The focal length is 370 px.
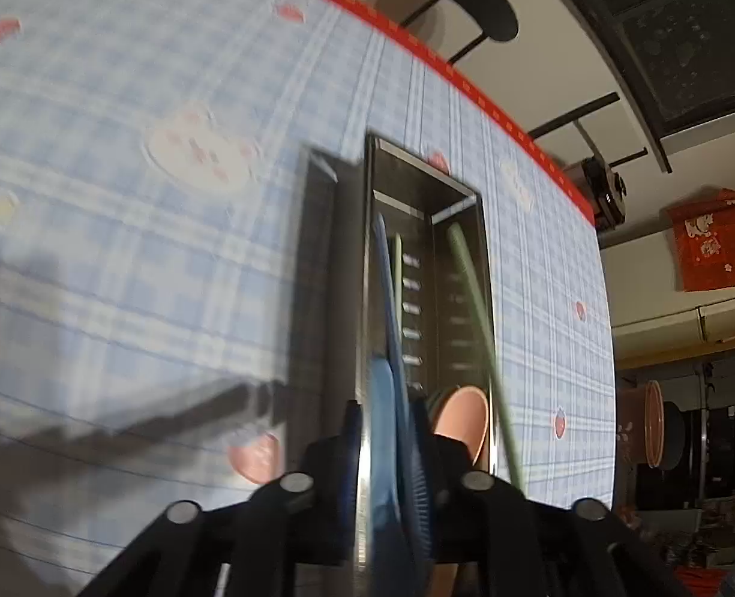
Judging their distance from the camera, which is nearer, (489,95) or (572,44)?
(572,44)

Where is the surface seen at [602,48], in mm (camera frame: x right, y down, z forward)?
(736, -831, 808)

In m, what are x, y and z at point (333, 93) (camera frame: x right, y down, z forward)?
(-0.026, -0.148, 0.239)

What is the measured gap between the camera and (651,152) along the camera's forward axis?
3.761 feet

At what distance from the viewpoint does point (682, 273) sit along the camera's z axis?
1.234 metres

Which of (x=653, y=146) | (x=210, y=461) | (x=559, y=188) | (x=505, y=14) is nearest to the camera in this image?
(x=210, y=461)

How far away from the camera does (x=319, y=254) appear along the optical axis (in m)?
0.200

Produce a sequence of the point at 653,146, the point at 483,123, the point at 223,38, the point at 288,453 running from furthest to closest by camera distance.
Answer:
the point at 653,146 > the point at 483,123 > the point at 223,38 > the point at 288,453

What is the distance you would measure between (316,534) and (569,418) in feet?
1.166

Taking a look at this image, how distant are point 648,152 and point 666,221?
53.9 cm

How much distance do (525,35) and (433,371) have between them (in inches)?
46.25

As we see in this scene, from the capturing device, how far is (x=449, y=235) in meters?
0.250

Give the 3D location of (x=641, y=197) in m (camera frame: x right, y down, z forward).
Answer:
(1.342, -0.532, 1.420)

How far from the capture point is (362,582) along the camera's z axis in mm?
121

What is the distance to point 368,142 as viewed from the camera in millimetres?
184

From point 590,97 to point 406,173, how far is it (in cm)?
129.8

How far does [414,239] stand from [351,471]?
186 mm

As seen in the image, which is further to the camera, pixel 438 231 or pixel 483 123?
pixel 483 123

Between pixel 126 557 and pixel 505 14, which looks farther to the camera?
pixel 505 14

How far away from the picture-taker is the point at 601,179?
1025 mm

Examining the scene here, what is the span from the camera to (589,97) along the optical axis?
102.1cm

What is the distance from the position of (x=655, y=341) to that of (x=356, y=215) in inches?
76.05

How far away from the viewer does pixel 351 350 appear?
157mm
